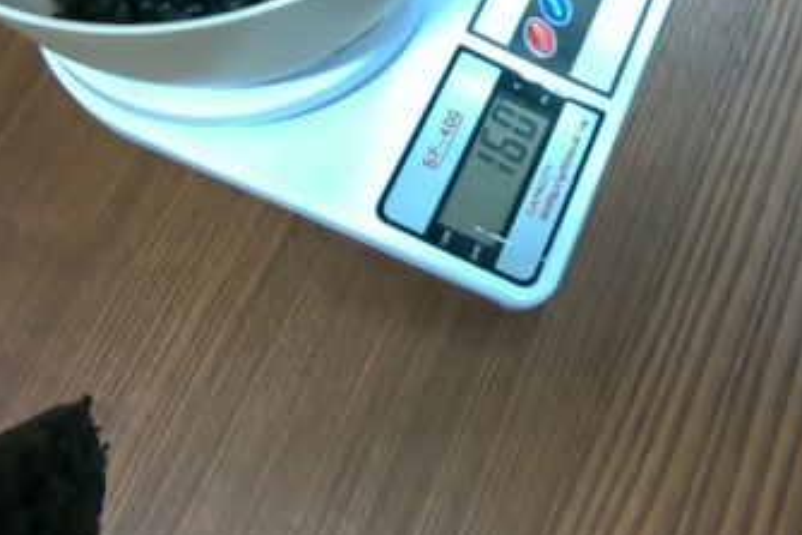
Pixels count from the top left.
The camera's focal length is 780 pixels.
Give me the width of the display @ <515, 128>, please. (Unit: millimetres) 21 mm
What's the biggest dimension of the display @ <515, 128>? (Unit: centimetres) 5.0 cm
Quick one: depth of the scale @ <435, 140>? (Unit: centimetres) 25.7 cm
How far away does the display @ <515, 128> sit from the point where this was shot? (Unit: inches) 10.3 in
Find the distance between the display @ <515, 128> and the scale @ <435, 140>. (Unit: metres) 0.027 m
